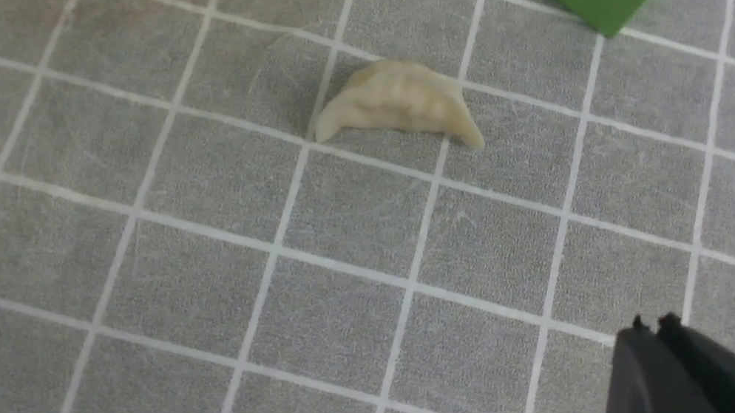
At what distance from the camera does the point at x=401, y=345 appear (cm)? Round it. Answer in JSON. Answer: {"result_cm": 23}
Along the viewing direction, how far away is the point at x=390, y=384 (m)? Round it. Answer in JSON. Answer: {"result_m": 0.22}
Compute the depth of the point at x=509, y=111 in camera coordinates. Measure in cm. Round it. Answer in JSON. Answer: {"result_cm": 25}
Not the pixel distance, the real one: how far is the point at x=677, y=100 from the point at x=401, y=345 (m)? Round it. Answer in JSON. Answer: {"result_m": 0.14}
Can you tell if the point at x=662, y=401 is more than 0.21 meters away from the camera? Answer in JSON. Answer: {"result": false}
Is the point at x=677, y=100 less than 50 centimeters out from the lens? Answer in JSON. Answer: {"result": true}
